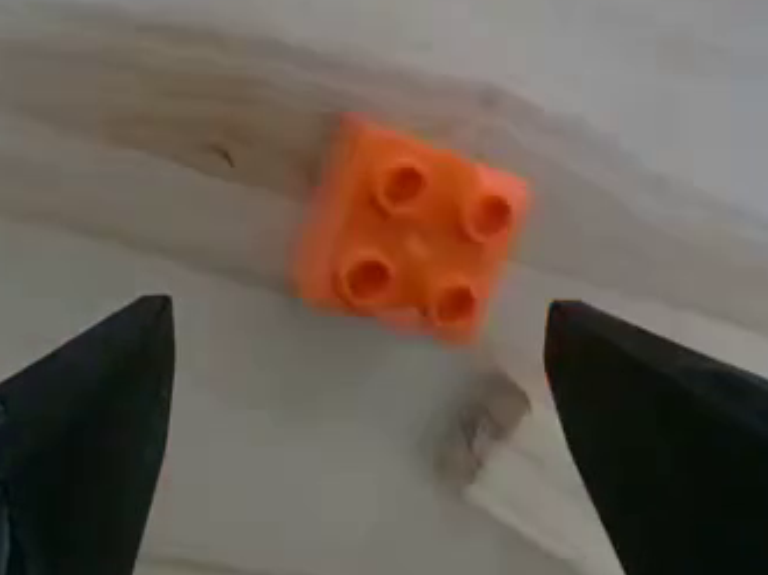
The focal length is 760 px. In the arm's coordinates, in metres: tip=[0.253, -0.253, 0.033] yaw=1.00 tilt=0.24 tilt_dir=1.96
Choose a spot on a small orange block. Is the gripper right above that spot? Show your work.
Small orange block: at (413, 231)
Where the gripper would land: (343, 284)
Gap right in the image ≈ 0.012 m
Gap up in the image ≈ 0.010 m
Image right, in the arm's axes = (cos(yaw), sin(yaw)) = (cos(1.00), sin(1.00)) = (0.540, 0.841)
Image up, in the arm's axes = (-sin(yaw), cos(yaw)) = (-0.841, 0.540)
Move = gap right × image right + gap up × image up = 0.012 × (0.540, 0.841) + 0.010 × (-0.841, 0.540) = (-0.002, 0.015) m
Goal = tip + move = (0.253, -0.253) + (-0.002, 0.015) = (0.251, -0.238) m
Length of the move = √((-0.002)² + 0.015²) = 0.015 m
Lined up (within 0.02 m)? 0.015 < 0.02, so yes
